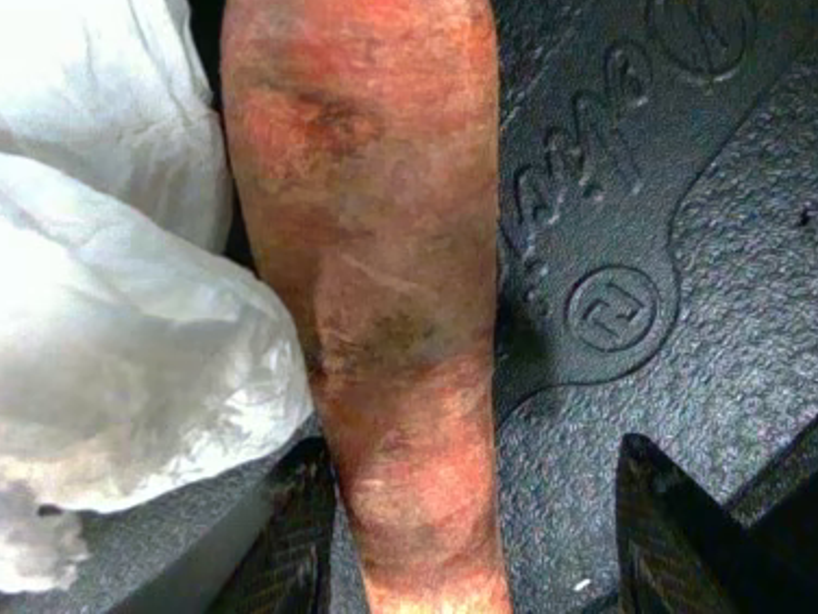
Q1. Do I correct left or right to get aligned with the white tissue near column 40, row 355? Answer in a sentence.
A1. To grasp the white tissue near column 40, row 355, the jaws have to slide left.

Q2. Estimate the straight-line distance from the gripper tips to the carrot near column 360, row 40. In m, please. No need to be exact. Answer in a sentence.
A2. The separation between the fingertips and the carrot near column 360, row 40 measures 0.06 m.

